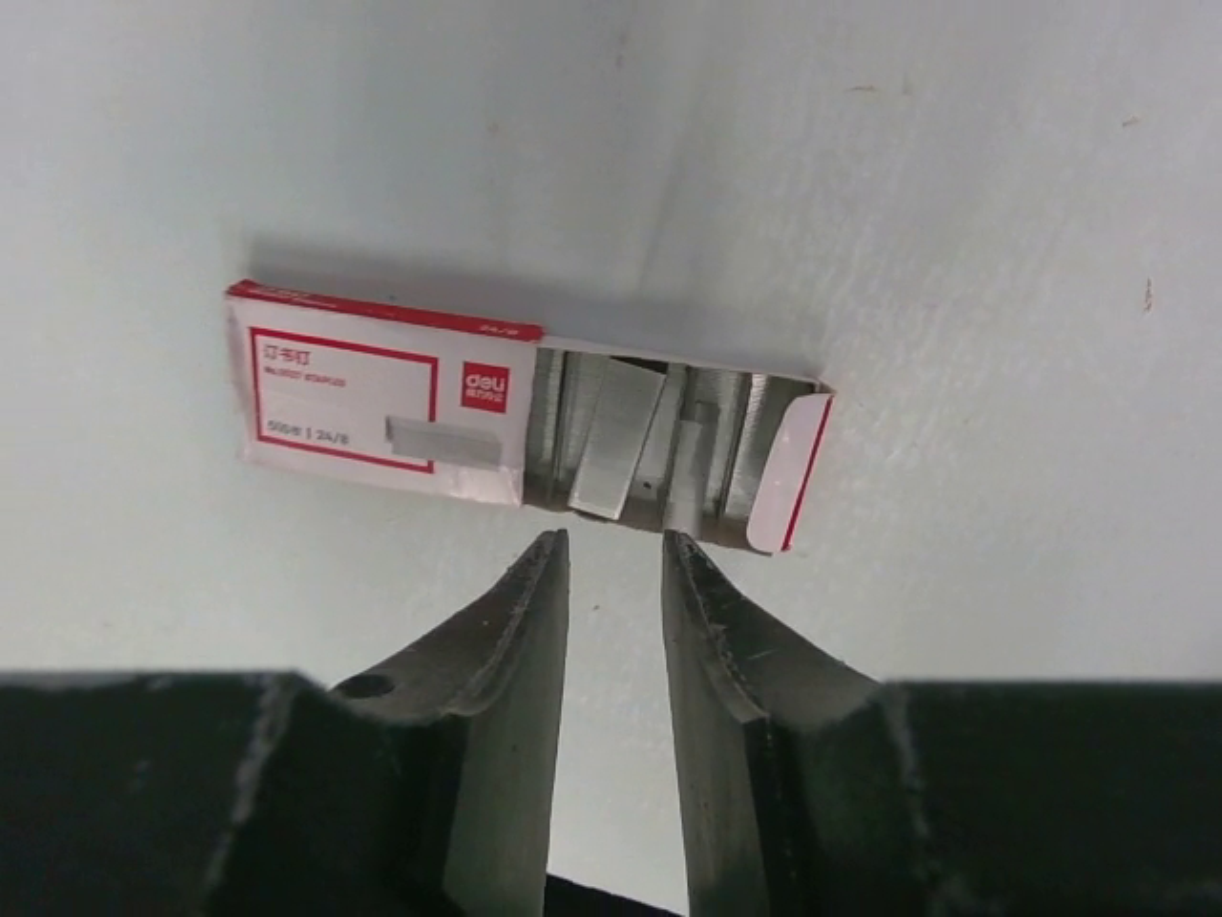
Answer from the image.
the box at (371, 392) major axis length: 13 centimeters
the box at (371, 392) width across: 4 centimeters
